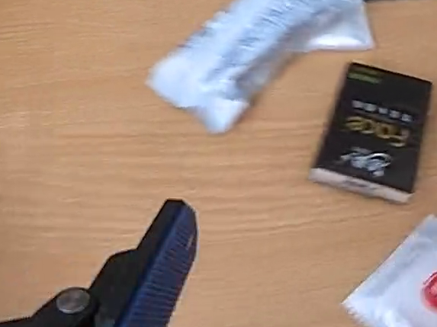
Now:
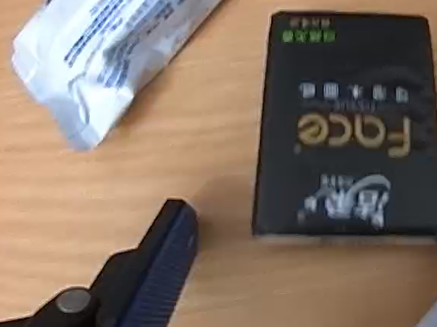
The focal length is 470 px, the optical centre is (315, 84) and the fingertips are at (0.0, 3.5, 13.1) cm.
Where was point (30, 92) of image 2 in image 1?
[169, 101]
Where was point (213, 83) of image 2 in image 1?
[292, 103]
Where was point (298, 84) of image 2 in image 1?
[352, 101]
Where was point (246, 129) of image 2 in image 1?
[313, 129]
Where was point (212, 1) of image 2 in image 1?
[287, 55]
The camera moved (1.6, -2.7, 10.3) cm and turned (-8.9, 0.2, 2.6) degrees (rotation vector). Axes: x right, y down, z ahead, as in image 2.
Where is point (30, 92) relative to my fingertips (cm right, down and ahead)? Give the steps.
Same point in image 1: (169, 101)
Lens distortion: too large to triangulate
Depth ≈ 14.1 cm
Right of the camera ≈ -9.9 cm
Down from the camera ≈ 0.3 cm
From the fingertips = (right, down, depth) - fingertips = (-9.9, 0.3, 14.1) - (0.0, 3.5, 13.1) = (-9.9, -3.2, 1.0) cm
Between the fingers? no
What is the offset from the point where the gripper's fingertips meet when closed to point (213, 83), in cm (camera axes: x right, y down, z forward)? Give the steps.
Same point in image 1: (292, 103)
Lens distortion: small
With the camera's turn undone = (292, 103) rotated by (8.9, -0.2, -2.6) degrees = (289, 31)
Disparity in x = 289 - 213 = 76 px
Pixels from centre = 289 - 315 = -26 px
Depth = (focal length * move right - pixels from centre * move ahead) / disparity = (470 * 1.6 - (-26) * 10.3) / 76 = (752 - (-267.8)) / 76 = 1019.8 / 76 = 13.4 cm
Right of the camera = (x - centre x) * depth / focal length = (213 - 315) * 13.4 / 470 = -2.9 cm
Down from the camera = (y - centre y) * depth / focal length = (83 - 84) * 13.4 / 470 = 0.0 cm
From the fingertips = (right, down, depth) - fingertips = (-2.9, 0.0, 13.4) - (0.0, 3.5, 13.1) = (-2.9, -3.5, 0.3) cm
Between the fingers? no
